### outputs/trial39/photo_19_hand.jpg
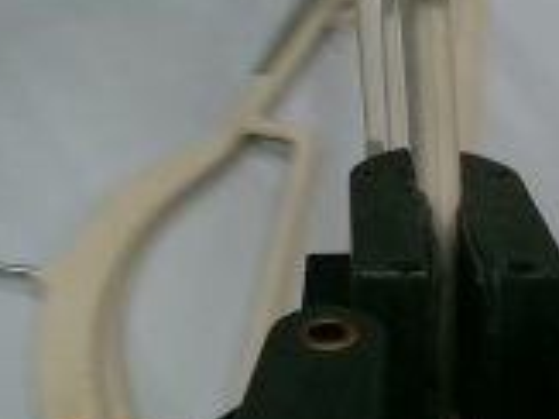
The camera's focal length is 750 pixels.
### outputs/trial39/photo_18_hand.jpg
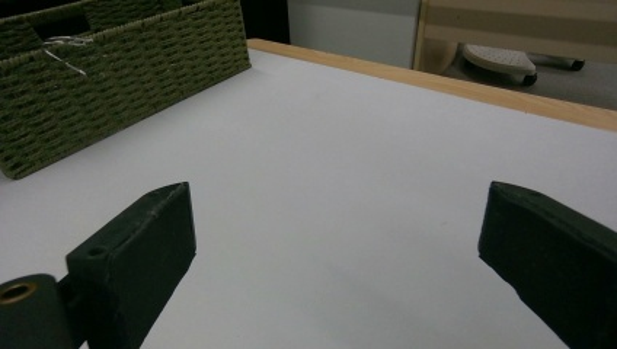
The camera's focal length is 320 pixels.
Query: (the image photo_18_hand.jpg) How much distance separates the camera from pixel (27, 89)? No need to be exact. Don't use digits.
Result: Thirty-four centimetres
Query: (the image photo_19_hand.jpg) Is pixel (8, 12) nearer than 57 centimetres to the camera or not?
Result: Yep
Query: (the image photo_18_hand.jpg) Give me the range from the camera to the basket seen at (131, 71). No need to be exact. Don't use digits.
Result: Forty-one centimetres
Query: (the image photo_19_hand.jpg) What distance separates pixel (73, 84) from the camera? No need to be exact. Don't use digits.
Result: Thirty centimetres
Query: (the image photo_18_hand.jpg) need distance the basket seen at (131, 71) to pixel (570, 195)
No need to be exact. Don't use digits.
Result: Fifty-one centimetres
